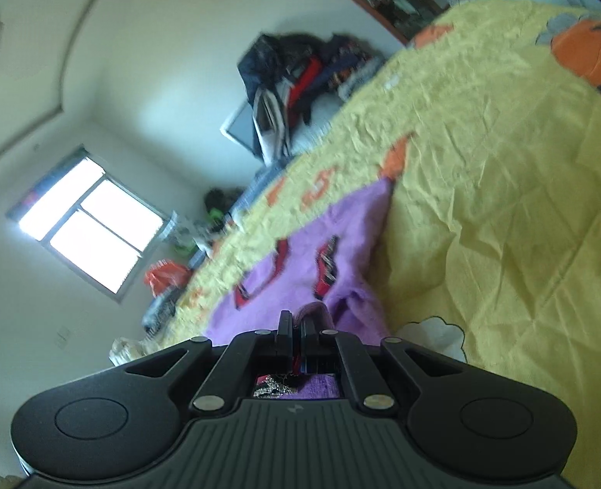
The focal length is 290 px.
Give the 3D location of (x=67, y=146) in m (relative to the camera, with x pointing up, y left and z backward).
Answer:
(1.143, 2.669, -2.373)

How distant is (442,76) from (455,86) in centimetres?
6.2

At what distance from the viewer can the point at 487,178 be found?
0.168 meters

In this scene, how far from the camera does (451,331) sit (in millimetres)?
138

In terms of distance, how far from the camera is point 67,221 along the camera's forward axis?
7.029 feet

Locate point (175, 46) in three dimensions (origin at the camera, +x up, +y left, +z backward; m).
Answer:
(1.869, 1.165, -2.068)

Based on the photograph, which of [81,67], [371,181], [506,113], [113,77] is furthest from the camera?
[113,77]

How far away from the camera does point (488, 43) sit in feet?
0.791

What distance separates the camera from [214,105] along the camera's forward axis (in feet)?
8.237

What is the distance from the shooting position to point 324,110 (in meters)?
1.904

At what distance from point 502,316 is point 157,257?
2903 mm

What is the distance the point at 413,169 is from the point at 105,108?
365.2cm

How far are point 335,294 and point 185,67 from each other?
9.418 ft

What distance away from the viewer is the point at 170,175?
3124 mm

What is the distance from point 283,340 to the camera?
9.7 centimetres

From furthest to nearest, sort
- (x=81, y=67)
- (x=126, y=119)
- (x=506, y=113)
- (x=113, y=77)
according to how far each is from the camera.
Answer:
(x=126, y=119) → (x=113, y=77) → (x=81, y=67) → (x=506, y=113)

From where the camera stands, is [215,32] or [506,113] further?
[215,32]

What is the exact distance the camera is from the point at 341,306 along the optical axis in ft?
0.734

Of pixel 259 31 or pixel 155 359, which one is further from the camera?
pixel 259 31

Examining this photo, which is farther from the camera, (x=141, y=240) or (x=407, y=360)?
(x=141, y=240)

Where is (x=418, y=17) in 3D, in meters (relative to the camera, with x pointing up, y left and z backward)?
(2.991, -1.564, -2.697)

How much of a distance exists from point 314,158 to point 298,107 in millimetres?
1493

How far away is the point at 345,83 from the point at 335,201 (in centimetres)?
176.9
